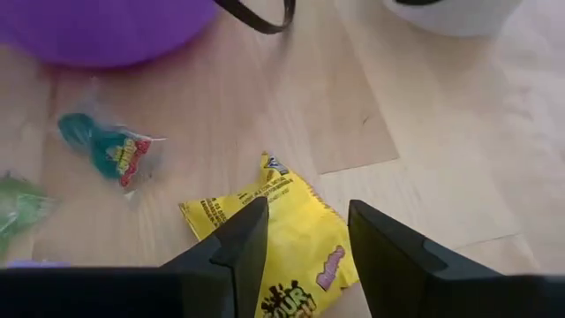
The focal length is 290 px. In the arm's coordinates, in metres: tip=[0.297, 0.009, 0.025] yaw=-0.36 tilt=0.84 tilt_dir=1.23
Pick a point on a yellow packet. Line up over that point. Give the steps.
Yellow packet: pixel (287, 224)
Spot straight below the gripper: (308, 224)
Offset right in the picture ≈ -0.009 m
Offset up in the picture ≈ 0.000 m
Picture right, in the arm's axes = (cos(yaw), sin(yaw)) = (cos(-0.36), sin(-0.36)) = (0.936, -0.352)
Picture up, in the arm's axes = (-sin(yaw), cos(yaw)) = (0.352, 0.936)
Move = offset right × picture right + offset up × picture up = -0.009 × (0.936, -0.352) + 0.000 × (0.352, 0.936) = (-0.008, 0.003) m
Target = tip + move = (0.297, 0.009) + (-0.008, 0.003) = (0.289, 0.012) m
Distance to move = √((-0.008)² + 0.003²) = 0.009 m
Already lined up (within 0.02 m)? 0.009 < 0.02, so yes
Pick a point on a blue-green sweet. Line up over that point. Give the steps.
Blue-green sweet: pixel (111, 151)
Spot straight below the gripper: (308, 224)
Offset right in the picture ≈ -0.097 m
Offset up in the picture ≈ 0.035 m
Picture right, in the arm's axes = (cos(yaw), sin(yaw)) = (cos(-0.36), sin(-0.36)) = (0.936, -0.352)
Picture up, in the arm's axes = (-sin(yaw), cos(yaw)) = (0.352, 0.936)
Move = offset right × picture right + offset up × picture up = -0.097 × (0.936, -0.352) + 0.035 × (0.352, 0.936) = (-0.078, 0.067) m
Target = tip + move = (0.297, 0.009) + (-0.078, 0.067) = (0.219, 0.076) m
Distance to move = √((-0.078)² + 0.067²) = 0.103 m
Already lined up (within 0.02 m)? 0.103 ≥ 0.02, so no
